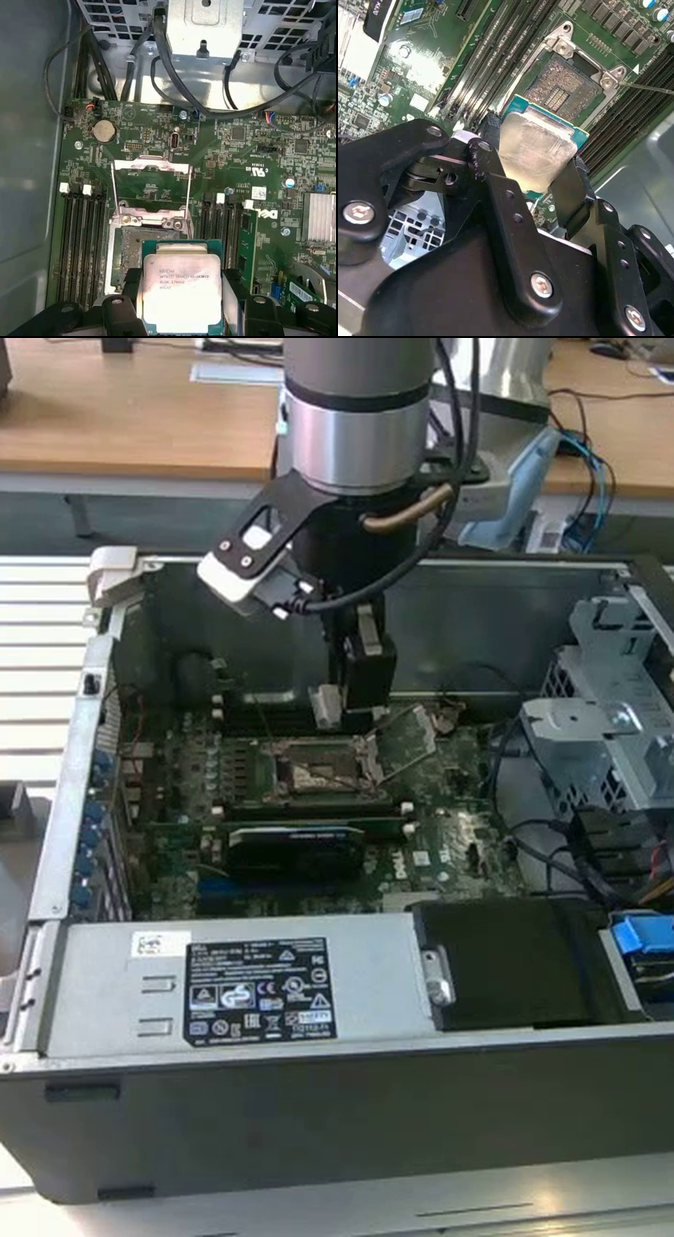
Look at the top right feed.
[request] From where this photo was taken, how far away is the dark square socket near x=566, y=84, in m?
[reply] 0.223 metres.
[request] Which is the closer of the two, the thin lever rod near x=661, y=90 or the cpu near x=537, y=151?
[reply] The cpu.
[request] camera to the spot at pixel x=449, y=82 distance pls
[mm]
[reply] 203 millimetres.
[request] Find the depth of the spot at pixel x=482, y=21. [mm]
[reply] 179 millimetres.
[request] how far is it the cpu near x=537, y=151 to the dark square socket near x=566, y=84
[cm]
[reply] 10.3 centimetres.
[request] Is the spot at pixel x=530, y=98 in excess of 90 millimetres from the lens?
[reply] Yes.
